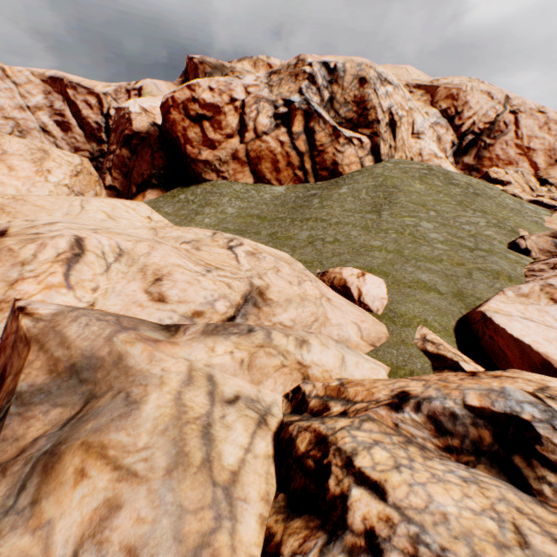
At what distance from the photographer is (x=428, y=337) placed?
9781mm

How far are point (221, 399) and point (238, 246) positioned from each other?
868 cm

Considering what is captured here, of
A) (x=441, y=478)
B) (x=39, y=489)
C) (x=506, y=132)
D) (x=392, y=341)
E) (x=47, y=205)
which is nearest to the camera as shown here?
(x=441, y=478)

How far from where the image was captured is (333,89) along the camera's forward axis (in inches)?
1294

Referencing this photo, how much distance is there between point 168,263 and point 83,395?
17.4 ft

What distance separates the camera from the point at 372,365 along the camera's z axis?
7.61 metres

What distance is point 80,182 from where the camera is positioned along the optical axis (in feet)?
75.2

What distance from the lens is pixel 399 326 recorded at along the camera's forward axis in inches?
417

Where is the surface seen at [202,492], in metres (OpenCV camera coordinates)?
(-0.97, 2.72, 3.55)

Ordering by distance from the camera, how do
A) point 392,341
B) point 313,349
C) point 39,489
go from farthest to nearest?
1. point 392,341
2. point 313,349
3. point 39,489

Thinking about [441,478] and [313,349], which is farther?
[313,349]

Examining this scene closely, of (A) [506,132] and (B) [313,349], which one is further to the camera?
(A) [506,132]

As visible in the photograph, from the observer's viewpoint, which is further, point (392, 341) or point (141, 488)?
point (392, 341)

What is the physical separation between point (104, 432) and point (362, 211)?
22.4m

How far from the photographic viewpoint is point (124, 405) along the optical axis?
449cm

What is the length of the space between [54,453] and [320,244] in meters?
16.3

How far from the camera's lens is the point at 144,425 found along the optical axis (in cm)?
424

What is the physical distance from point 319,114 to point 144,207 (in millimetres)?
22707

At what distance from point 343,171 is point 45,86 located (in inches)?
2027

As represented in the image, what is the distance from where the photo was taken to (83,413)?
15.0ft

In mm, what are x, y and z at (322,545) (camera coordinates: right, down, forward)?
(453, 2748, 2869)

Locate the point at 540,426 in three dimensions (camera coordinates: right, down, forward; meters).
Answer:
(3.59, 2.03, 3.83)

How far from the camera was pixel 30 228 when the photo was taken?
10.9 metres
